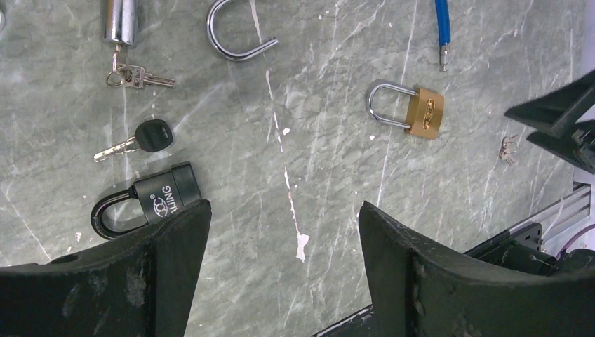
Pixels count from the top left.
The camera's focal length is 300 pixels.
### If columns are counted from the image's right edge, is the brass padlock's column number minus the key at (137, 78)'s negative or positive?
negative

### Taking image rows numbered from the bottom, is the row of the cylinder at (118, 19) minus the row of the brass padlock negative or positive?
positive

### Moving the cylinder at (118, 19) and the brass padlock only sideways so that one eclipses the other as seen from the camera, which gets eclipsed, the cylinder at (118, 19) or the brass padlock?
the brass padlock

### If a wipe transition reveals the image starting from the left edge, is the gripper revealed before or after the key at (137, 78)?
after

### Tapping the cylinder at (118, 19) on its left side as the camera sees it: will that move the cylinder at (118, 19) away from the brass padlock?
no

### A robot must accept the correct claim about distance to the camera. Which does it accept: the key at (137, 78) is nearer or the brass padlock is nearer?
the key is nearer

